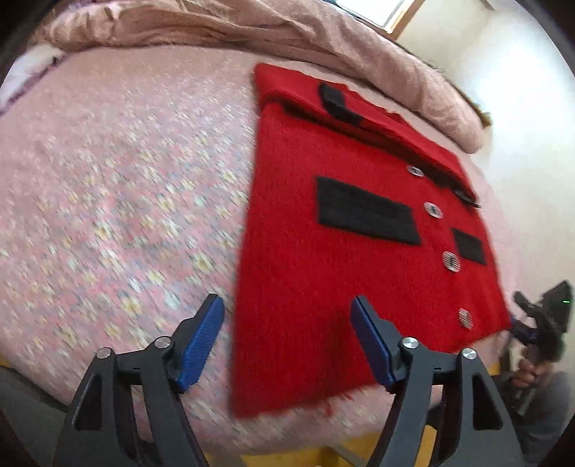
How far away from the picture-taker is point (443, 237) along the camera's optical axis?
0.211m

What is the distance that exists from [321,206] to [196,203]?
0.087m

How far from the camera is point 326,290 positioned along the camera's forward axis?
0.420 ft

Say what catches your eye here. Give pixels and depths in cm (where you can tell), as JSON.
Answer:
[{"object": "rumpled pink quilt", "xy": [251, 32]}, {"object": "bed", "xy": [107, 200], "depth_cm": 10.7}, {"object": "small red knit cardigan", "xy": [323, 272], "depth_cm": 13.3}]

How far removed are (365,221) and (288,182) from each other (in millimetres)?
68

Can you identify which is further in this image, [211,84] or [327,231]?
[211,84]

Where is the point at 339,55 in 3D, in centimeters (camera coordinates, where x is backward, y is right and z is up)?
(-35.8, 11.7, 42.3)

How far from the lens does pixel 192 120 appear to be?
169 mm

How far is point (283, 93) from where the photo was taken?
20.3 centimetres

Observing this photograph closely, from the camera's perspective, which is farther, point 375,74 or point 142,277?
point 375,74

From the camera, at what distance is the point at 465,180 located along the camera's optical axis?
310mm

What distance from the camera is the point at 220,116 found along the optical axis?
185 mm

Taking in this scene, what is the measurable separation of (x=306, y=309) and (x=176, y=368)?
76 millimetres

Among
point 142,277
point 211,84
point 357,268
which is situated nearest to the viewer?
point 142,277

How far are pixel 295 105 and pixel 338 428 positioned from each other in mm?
289

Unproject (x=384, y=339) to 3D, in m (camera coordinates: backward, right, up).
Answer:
(-0.077, 0.039, -0.039)

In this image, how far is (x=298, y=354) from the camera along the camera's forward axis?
4.19 inches

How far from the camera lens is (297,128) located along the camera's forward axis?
0.651ft
